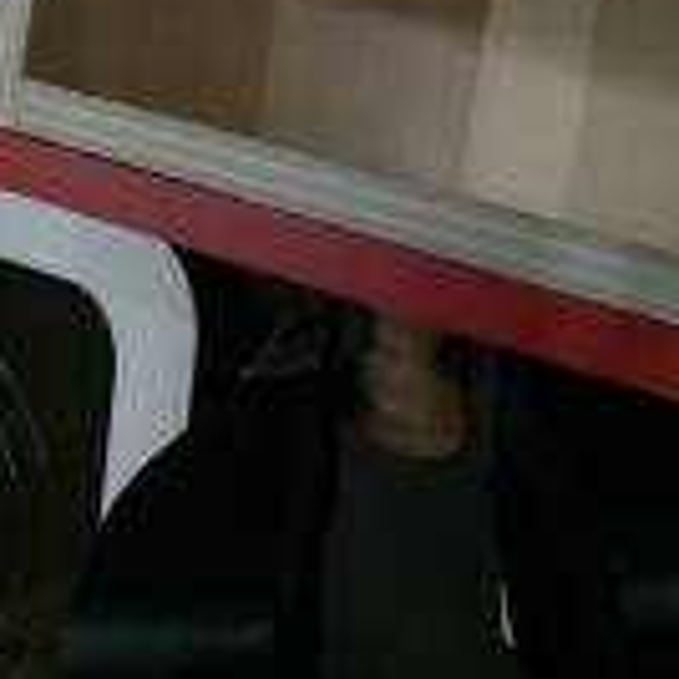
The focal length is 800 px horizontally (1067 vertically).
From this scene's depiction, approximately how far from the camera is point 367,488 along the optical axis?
0.214 m

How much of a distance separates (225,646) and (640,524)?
0.040m

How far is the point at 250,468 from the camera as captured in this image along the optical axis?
0.301 ft

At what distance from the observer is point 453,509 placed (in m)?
0.206

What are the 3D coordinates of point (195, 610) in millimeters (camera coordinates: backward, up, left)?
(-73, -18, 13)

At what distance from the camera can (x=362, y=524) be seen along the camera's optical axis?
8.46 inches

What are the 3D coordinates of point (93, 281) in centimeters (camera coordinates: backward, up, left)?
(-19.8, 1.1, 6.1)

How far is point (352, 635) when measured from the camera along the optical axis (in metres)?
0.218

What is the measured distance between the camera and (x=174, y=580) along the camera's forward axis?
0.075 m

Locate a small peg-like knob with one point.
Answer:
(402, 392)

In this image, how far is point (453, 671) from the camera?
0.210 meters

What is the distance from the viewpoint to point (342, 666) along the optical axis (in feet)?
0.721

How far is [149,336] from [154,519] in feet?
0.376

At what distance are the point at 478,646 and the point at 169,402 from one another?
91 millimetres

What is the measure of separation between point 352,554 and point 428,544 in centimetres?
2.1

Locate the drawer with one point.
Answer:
(473, 32)
